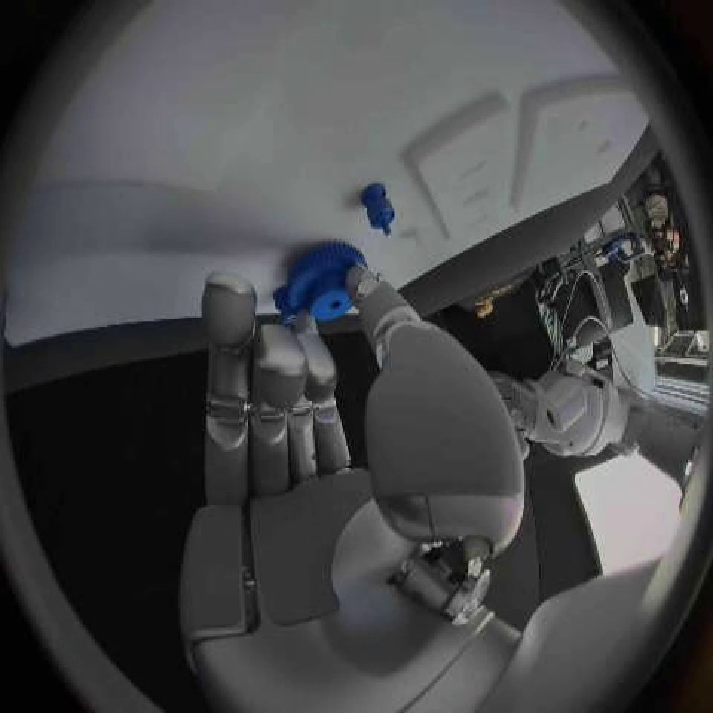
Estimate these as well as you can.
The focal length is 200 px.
How far off is pixel [326, 164] from whoever took this picture? It's about 6.7 cm away.
What's the z-distance of pixel [334, 222] from the camera? About 10.3 cm.
As seen in the photo, which lies farther from the camera: pixel [438, 247] or pixel [184, 223]? My answer is pixel [438, 247].
What's the range from the camera to pixel [321, 260]? 11.5 cm, roughly.
